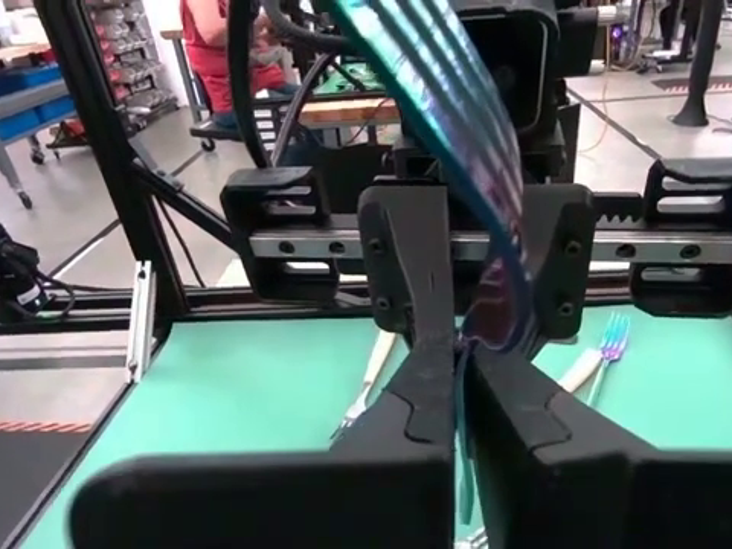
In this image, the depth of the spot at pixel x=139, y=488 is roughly 3.6 cm.
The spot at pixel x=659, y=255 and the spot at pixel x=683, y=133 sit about 430.1 cm from each other.
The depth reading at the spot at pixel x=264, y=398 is 55.6 cm.
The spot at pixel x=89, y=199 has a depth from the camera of 343.6 cm.
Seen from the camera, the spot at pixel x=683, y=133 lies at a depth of 361.1 cm.
